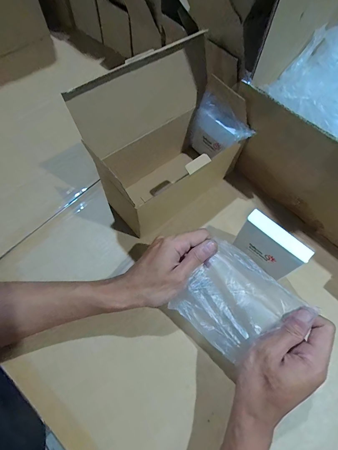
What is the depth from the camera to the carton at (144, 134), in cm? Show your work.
Edges: (98, 172), (245, 101)
True size across the view ≈ 23.7 cm
Size in the image = √((245 − 98)² + (172 − 101)²) = 163 px
Focal length ≈ 250 px
Distance from the camera = focal length × true size / size in the image = 250 × 23.7 / 163 = 36.3 cm
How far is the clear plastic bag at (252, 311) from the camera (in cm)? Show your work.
Edges: (223, 240), (315, 312)
True size across the view ≈ 13.6 cm
Size in the image = √((315 − 223)² + (312 − 240)²) = 117 px
Distance from the camera = focal length × true size / size in the image = 250 × 13.6 / 117 = 29.1 cm
